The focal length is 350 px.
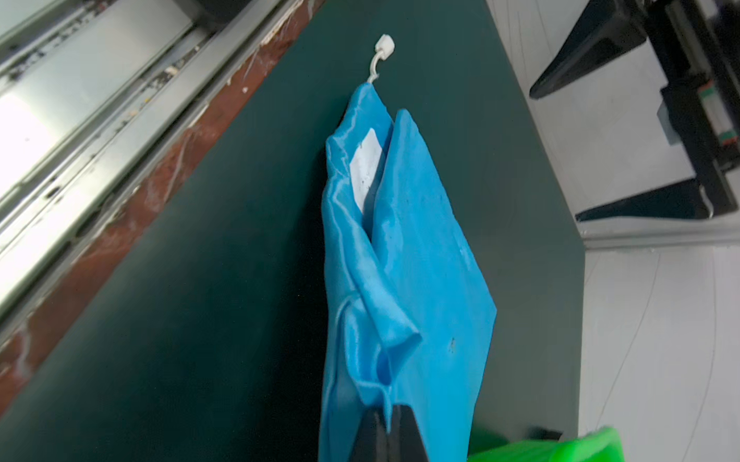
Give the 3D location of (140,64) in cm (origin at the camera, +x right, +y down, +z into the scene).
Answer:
(-10.1, -6.8, 15.5)

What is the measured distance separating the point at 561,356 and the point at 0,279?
2.276 ft

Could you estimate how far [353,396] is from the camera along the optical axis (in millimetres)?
100

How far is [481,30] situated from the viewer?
19.22 inches

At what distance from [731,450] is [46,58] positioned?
2.756ft

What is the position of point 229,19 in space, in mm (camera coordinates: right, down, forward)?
(-71, -100, 178)

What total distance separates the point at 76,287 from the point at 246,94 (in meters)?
0.12

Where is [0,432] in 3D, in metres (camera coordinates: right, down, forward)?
(-0.117, 0.060, 0.110)

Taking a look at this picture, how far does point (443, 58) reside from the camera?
37.9 cm

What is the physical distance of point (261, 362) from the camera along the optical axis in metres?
0.18

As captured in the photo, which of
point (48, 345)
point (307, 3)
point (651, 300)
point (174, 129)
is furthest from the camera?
point (651, 300)

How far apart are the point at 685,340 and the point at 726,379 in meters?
0.07

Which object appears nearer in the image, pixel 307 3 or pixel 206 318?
pixel 206 318

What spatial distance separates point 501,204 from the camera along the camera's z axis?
18.26 inches

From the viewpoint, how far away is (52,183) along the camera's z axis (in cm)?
12.8

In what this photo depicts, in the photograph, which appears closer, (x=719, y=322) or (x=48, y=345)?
(x=48, y=345)

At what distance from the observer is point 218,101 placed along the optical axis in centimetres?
18.0

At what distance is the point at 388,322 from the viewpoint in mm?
126

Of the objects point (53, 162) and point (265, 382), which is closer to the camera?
point (53, 162)

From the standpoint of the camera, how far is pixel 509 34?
1.789 ft

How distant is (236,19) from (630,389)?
2.597 ft

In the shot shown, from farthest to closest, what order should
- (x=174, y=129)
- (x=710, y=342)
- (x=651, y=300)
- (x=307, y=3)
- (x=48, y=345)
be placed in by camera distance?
1. (x=651, y=300)
2. (x=710, y=342)
3. (x=307, y=3)
4. (x=174, y=129)
5. (x=48, y=345)

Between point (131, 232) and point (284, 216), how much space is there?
77mm
